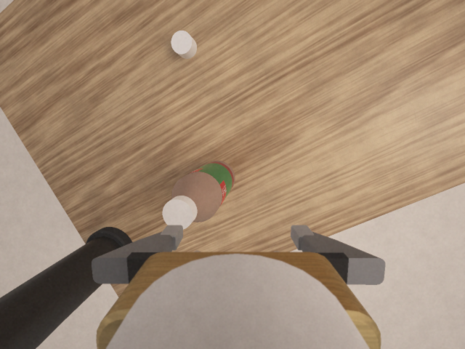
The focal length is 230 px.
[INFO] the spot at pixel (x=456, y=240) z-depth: 1.05 metres.
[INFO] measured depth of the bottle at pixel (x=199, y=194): 0.24 metres.
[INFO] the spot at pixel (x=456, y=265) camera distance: 1.07 metres.
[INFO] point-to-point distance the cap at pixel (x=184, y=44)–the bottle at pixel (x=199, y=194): 0.22 metres.
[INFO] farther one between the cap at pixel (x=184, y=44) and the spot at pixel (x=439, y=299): The spot at pixel (x=439, y=299).
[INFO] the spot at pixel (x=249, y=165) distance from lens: 0.37 metres.
